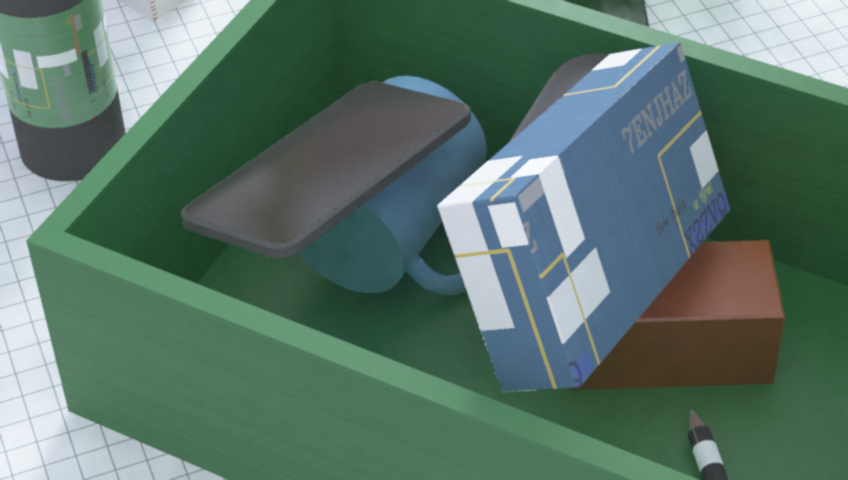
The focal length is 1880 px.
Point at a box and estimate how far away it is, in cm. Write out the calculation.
Pixel: (585, 218)
Edges: (519, 135), (657, 293)
Size in pixels = √((657 - 519)² + (293 - 135)²) = 210 px
Actual size ≈ 9.5 cm
Distance from the camera = focal length · actual size / size in pixels = 1880 · 9.5 / 210 = 85.0 cm
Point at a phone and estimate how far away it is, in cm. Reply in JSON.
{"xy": [325, 169], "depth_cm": 88.5}
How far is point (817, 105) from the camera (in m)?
0.898
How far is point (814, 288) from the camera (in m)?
0.966
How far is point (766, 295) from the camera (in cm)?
89.5
